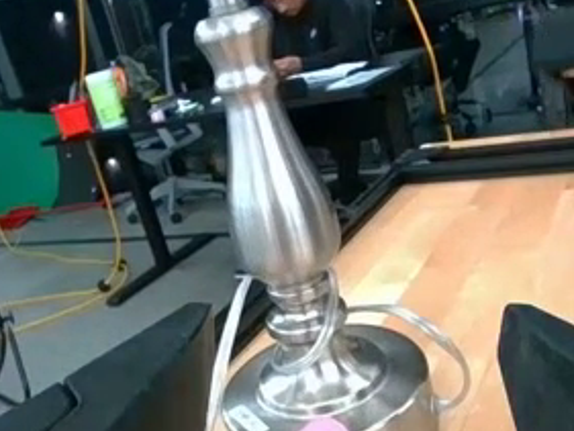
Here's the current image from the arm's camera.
The point at (383, 109) lies at roughly 2.4 metres from the camera.
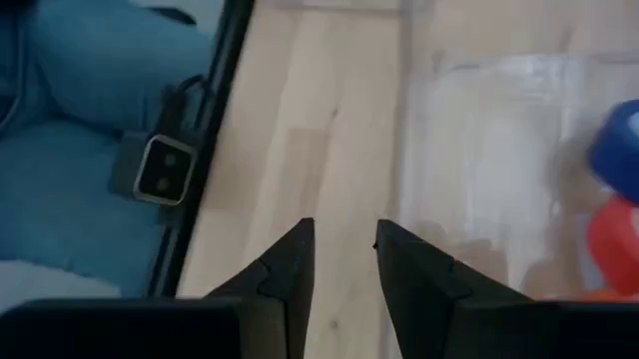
The point at (497, 68) lies at roughly 0.2 metres from the camera.
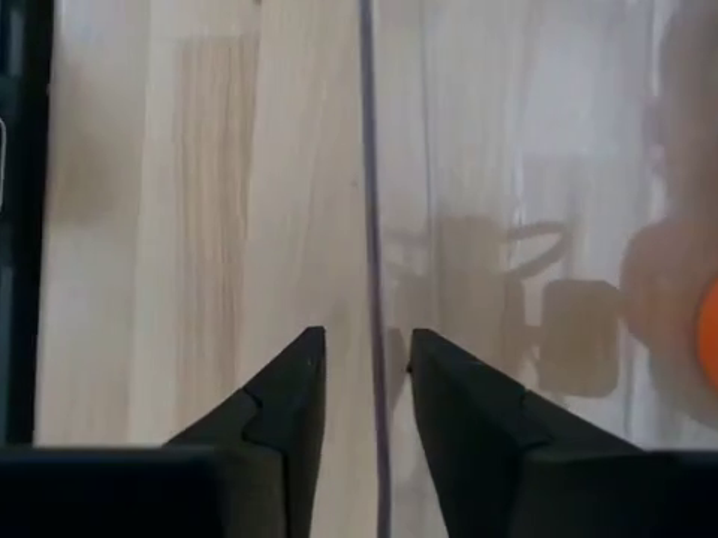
The point at (139, 81) lies at roughly 0.2 metres from the camera.
